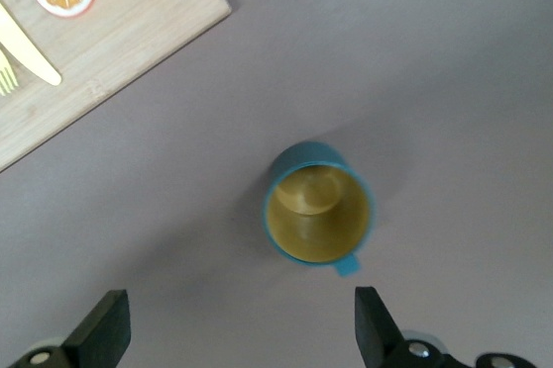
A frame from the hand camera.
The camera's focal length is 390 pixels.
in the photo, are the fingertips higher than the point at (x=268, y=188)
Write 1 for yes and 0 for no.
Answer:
0
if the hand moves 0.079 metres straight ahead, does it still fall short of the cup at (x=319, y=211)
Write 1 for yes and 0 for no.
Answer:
1
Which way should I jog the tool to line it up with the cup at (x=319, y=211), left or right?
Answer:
right
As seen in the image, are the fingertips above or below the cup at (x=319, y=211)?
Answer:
below
